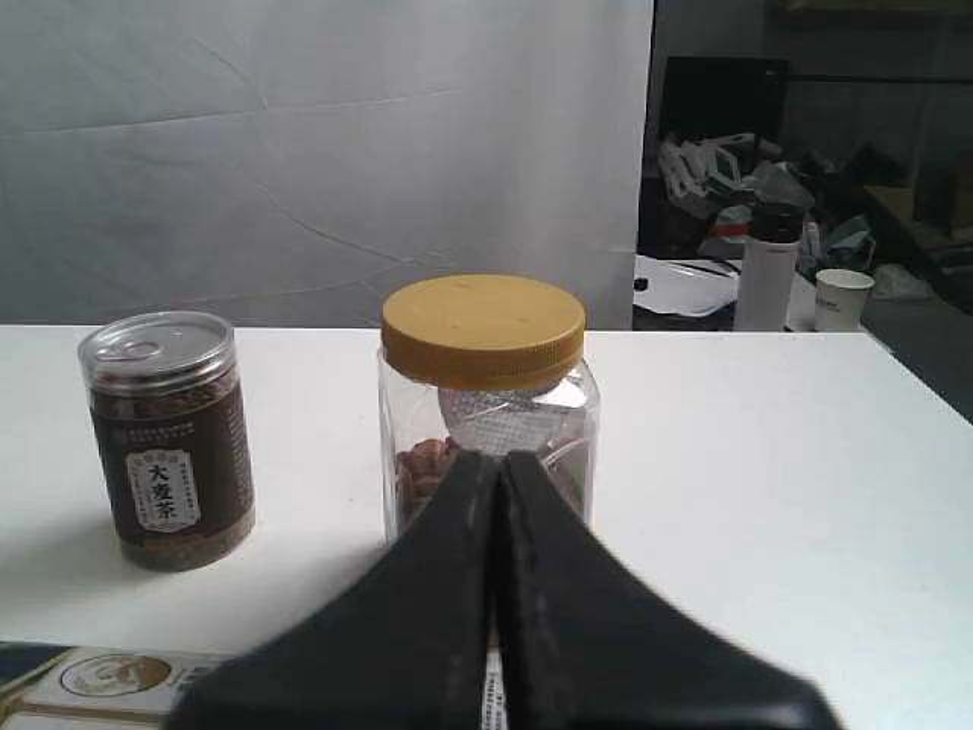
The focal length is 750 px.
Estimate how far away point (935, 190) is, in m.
3.499
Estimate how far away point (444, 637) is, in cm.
6.5
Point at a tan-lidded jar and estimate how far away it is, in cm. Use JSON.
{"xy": [482, 329], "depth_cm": 32.6}
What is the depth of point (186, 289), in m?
1.050
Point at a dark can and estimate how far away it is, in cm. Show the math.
Pixel: (166, 438)
Opposite edges: (149, 313), (201, 566)
Span in pixels = √((201 - 149)² + (566 - 313)²) = 258 px
Real span ≈ 14.4 cm
Depth = focal length × real span / span in pixels = 750 × 14.4 / 258 = 41.9 cm
